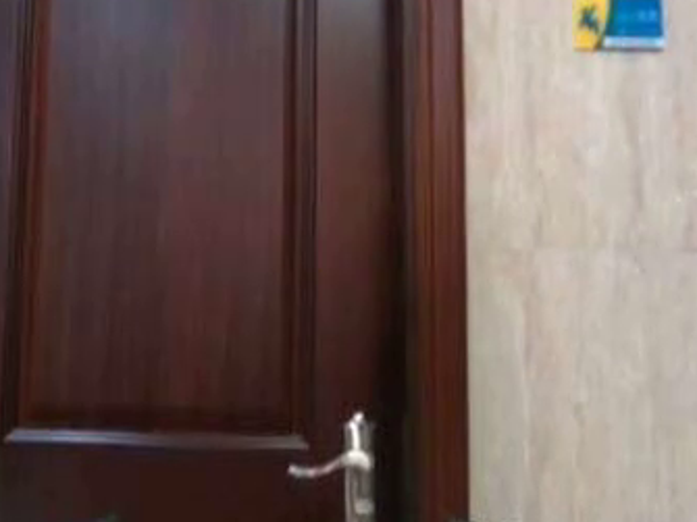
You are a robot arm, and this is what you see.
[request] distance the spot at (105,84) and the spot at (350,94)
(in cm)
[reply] Looks like 35.6 cm.
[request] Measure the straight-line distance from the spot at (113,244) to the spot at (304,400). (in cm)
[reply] That's roughly 31.7 cm.
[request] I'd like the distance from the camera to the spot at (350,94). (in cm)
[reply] Maybe 100.4 cm.
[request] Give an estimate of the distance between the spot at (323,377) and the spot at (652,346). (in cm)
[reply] Around 41.8 cm.
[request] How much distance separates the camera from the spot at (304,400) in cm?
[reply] I'd estimate 94.1 cm.
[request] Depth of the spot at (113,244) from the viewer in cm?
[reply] Approximately 92.9 cm.
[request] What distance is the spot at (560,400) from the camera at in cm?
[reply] 89.1 cm.
